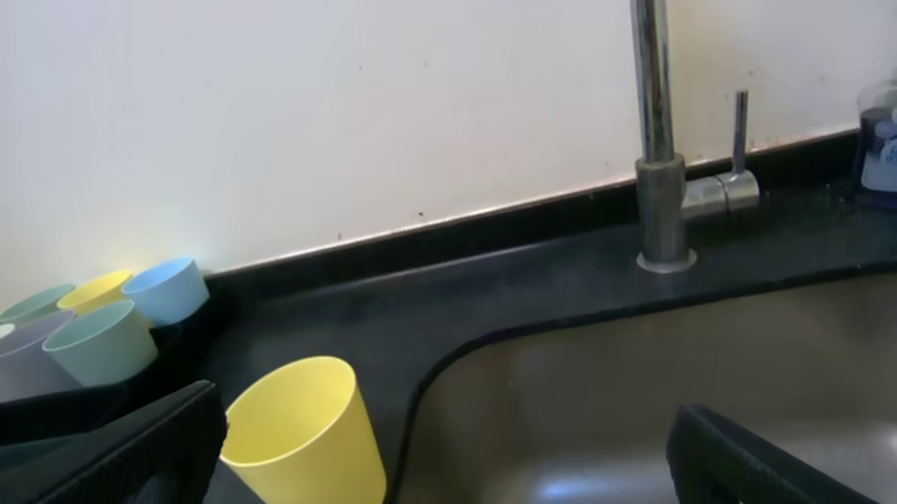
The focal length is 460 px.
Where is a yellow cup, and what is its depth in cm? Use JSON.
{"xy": [98, 293], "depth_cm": 51.7}
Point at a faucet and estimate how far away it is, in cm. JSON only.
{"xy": [674, 202], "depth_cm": 37.7}
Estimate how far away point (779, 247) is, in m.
0.392
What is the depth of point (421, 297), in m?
0.471
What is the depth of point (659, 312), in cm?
37.1
